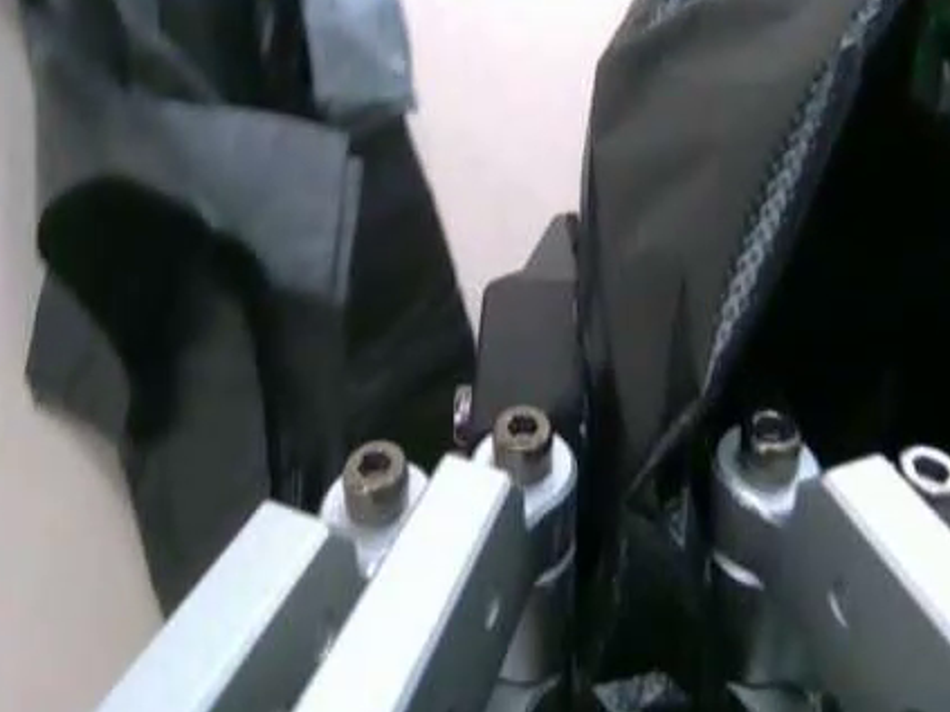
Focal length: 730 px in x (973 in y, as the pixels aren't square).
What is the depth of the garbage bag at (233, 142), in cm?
33.9
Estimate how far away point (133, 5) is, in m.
0.351
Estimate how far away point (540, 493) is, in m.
0.092
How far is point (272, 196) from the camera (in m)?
0.339
